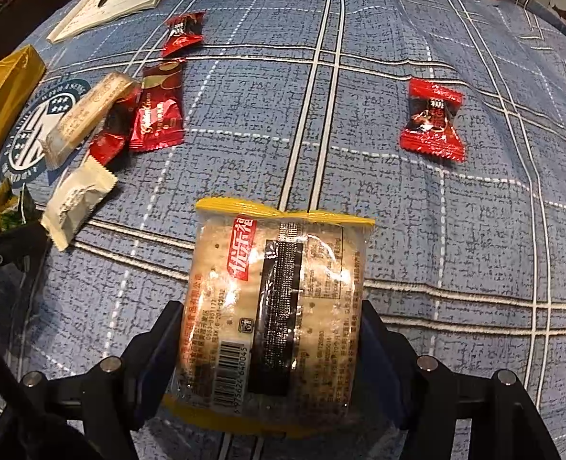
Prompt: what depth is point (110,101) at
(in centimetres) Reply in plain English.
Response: The z-distance from the camera to point (110,101) is 16.7 cm.

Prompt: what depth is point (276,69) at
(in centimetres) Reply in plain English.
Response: The z-distance from the camera to point (276,69) is 17.6 cm.

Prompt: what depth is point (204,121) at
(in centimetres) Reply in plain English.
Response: The z-distance from the camera to point (204,121) is 16.3 cm.

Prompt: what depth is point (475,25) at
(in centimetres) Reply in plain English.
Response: The z-distance from the camera to point (475,25) is 20.2 cm.

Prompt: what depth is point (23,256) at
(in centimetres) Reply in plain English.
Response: The z-distance from the camera to point (23,256) is 12.2 cm.

